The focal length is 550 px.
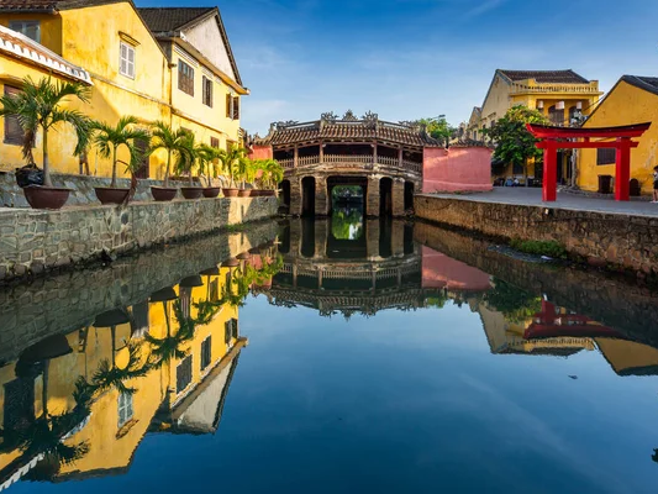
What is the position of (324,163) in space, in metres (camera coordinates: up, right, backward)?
(4.64, -0.27, -30.68)

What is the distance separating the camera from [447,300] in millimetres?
8615

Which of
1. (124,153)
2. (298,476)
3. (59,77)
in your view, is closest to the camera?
(298,476)

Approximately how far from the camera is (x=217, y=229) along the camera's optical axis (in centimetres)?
1846

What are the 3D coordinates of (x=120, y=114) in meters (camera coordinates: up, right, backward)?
(3.82, -6.01, -15.94)

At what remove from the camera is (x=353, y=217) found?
115ft

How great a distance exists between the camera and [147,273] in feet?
31.6

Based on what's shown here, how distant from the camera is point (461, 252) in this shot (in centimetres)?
1424

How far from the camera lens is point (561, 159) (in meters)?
37.4

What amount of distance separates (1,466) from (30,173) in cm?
733

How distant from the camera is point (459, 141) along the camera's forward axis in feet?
106

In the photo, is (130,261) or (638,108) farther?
(638,108)

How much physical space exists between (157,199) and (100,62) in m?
4.35

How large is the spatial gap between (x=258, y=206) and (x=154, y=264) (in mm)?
14255

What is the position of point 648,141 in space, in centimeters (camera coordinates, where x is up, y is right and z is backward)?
(378, 1144, -1962)

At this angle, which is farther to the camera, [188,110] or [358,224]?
[358,224]

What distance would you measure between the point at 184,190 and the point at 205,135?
7.58 m

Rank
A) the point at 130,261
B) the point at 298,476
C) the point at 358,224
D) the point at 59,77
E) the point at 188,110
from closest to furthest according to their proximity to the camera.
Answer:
the point at 298,476, the point at 130,261, the point at 59,77, the point at 188,110, the point at 358,224

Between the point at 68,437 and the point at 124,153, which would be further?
the point at 124,153

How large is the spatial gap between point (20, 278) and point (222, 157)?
12686 mm

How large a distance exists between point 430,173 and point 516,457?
29616mm

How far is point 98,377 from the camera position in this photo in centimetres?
468

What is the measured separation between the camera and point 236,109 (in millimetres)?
26514
